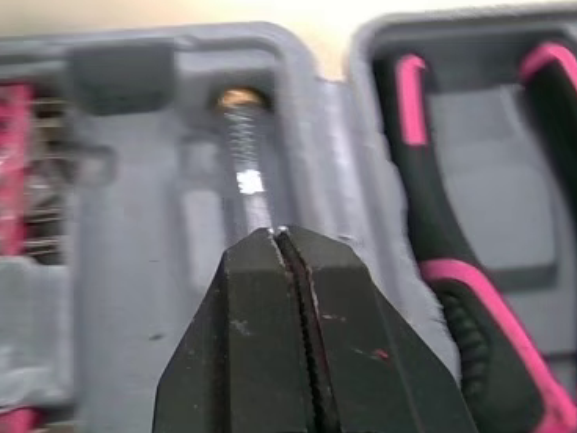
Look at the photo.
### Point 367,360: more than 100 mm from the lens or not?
No.

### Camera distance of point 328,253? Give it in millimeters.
Approximately 83 mm.

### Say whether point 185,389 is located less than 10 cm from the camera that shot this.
Yes.

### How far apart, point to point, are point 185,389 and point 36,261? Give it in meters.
Approximately 0.080 m.

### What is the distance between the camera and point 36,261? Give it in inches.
Approximately 5.1 in.

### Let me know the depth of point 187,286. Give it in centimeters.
Approximately 13.3 cm.

